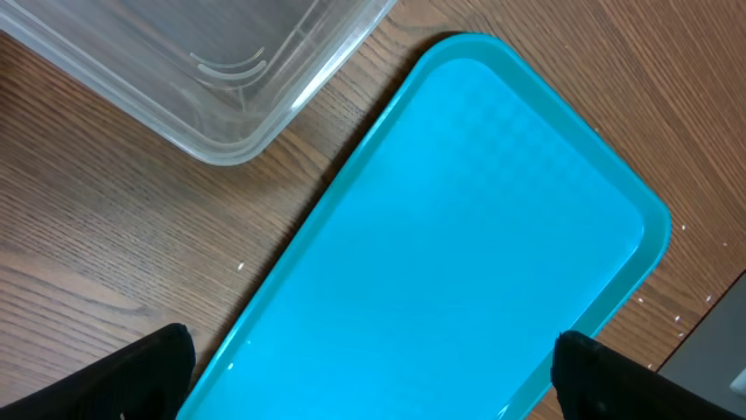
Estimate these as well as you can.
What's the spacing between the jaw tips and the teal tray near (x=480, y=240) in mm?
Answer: 238 mm away.
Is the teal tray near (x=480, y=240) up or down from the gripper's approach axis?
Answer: The gripper should go down.
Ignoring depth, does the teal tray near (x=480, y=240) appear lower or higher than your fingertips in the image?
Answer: The teal tray near (x=480, y=240) is higher in the image.
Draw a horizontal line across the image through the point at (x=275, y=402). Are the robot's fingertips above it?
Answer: Yes.
